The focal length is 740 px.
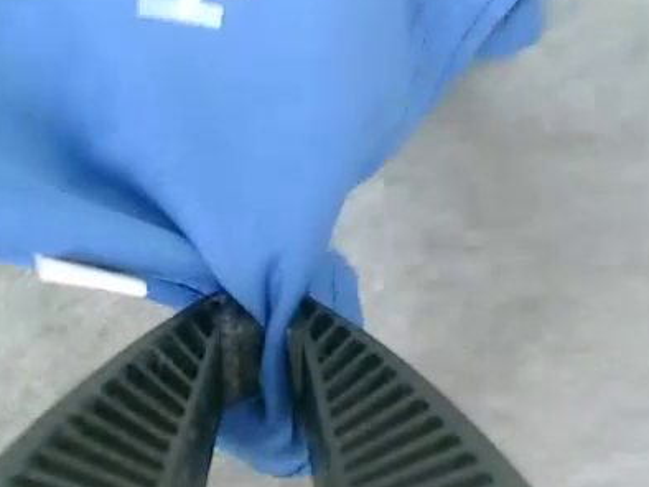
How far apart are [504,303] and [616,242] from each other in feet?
0.18

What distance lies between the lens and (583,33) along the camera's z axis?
0.30 m

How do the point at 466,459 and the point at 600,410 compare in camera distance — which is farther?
the point at 600,410

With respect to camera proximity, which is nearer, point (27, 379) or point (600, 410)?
point (27, 379)

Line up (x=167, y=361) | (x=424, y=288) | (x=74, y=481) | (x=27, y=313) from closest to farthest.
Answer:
1. (x=74, y=481)
2. (x=167, y=361)
3. (x=27, y=313)
4. (x=424, y=288)

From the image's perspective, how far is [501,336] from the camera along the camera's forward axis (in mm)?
317

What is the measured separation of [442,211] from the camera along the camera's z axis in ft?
0.98

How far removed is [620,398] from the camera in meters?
0.34

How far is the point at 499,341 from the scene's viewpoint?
1.040 ft

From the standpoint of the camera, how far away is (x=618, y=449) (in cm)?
34.1

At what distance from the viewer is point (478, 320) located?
0.31m

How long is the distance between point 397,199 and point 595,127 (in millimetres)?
90

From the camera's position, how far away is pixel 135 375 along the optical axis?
108mm

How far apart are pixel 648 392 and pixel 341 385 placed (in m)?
0.27

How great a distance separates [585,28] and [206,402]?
0.816ft

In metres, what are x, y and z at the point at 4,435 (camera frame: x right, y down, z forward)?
(-0.117, 0.070, 0.277)

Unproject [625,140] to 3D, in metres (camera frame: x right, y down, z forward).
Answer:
(0.126, -0.043, 0.311)

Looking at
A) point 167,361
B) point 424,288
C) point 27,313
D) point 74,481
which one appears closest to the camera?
point 74,481

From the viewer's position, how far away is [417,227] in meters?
0.30

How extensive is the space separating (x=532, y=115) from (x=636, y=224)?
2.72 inches

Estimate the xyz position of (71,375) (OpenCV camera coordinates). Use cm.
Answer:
(-9.3, 4.9, 27.9)

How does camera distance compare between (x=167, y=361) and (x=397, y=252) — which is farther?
(x=397, y=252)

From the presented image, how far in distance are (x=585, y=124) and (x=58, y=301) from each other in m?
0.22
